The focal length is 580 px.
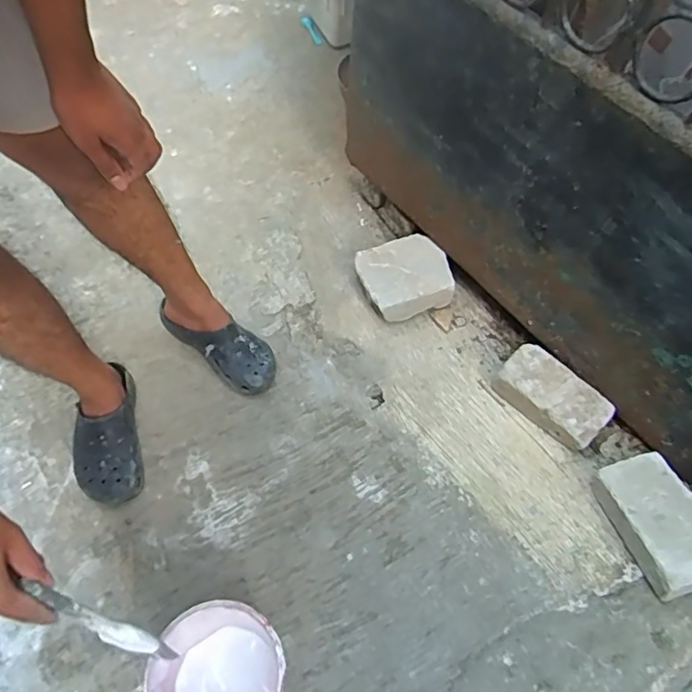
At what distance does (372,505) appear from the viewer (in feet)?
3.219

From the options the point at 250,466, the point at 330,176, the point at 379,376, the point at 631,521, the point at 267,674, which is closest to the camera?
the point at 267,674

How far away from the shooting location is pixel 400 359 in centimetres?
113.1

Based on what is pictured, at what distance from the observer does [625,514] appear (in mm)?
901

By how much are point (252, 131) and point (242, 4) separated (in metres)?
0.535

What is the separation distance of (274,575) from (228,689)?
172 millimetres

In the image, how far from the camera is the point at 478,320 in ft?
3.844

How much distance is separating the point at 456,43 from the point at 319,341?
56.7 centimetres

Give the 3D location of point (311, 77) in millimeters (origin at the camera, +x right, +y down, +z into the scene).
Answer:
(-88, -692, 1505)

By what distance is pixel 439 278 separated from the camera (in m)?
1.132

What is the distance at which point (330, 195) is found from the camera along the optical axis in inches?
52.69

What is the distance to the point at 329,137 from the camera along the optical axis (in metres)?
1.404

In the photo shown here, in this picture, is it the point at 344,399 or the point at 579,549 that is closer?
the point at 579,549

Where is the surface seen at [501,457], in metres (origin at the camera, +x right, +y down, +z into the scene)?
(0.273, 0.196, 1.027)

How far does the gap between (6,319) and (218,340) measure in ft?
1.287

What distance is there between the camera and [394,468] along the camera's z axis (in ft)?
3.326

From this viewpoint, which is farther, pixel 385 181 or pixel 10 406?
pixel 385 181

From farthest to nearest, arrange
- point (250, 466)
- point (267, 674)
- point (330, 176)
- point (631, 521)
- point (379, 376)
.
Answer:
point (330, 176) > point (379, 376) > point (250, 466) > point (631, 521) > point (267, 674)

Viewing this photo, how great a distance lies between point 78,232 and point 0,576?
962mm

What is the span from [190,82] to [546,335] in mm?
1096

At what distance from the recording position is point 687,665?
852mm

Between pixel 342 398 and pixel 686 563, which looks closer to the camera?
pixel 686 563

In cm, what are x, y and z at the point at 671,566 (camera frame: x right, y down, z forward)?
(47.0, 31.9, 84.5)
